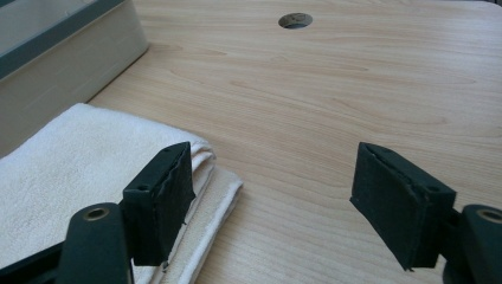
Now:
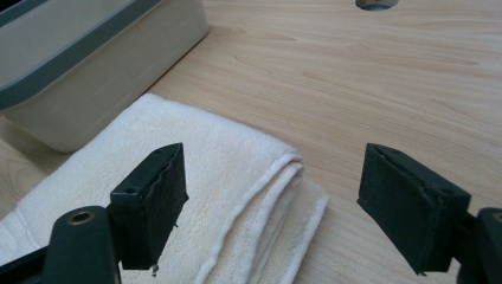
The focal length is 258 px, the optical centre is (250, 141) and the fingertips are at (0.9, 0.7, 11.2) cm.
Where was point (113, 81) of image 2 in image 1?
[46, 94]
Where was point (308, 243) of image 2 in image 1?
[219, 220]
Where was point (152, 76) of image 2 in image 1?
[90, 90]
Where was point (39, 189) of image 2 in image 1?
out of view
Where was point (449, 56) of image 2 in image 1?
[347, 64]
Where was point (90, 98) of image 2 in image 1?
[20, 111]
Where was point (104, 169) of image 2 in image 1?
[28, 171]
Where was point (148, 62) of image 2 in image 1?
[85, 76]
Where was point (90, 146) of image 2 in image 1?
[15, 152]
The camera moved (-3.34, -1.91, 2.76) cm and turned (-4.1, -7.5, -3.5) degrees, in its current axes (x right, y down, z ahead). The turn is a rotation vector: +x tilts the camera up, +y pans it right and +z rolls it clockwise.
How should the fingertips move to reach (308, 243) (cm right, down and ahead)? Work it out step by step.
In image 1: (219, 220)
Lens distortion: small
With the camera's turn undone = (219, 220) rotated by (4.1, 7.5, 3.5) degrees = (249, 199)
Parallax in x = 249 - 308 = -59 px
Pixels from centre = 249 - 250 = -1 px
Depth = (focal length · move right - pixels from centre · move ahead) / parallax = (258 · (-3.34) - (-1) · 2.76) / (-59) = (-861.72 - (-2.76)) / (-59) = -858.96 / (-59) = 14.6 cm
Right of the camera = (x - centre x) · depth / focal length = (308 - 250) · 14.6 / 258 = 3.3 cm
Down from the camera = (y - centre y) · depth / focal length = (243 - 141) · 14.6 / 258 = 5.8 cm
From the fingertips = (right, down, depth) - fingertips = (3.3, 5.8, 14.6) - (0.9, 0.7, 11.2) = (2.4, 5.1, 3.4) cm
Between the fingers? no
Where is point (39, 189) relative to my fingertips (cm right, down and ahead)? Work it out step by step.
In image 1: out of view, so can't triangulate
Depth ≈ 17.3 cm
Right of the camera ≈ -14.3 cm
Down from the camera ≈ 3.3 cm
From the fingertips = (right, down, depth) - fingertips = (-14.3, 3.3, 17.3) - (0.9, 0.7, 11.2) = (-15.2, 2.6, 6.1) cm
Between the fingers? no
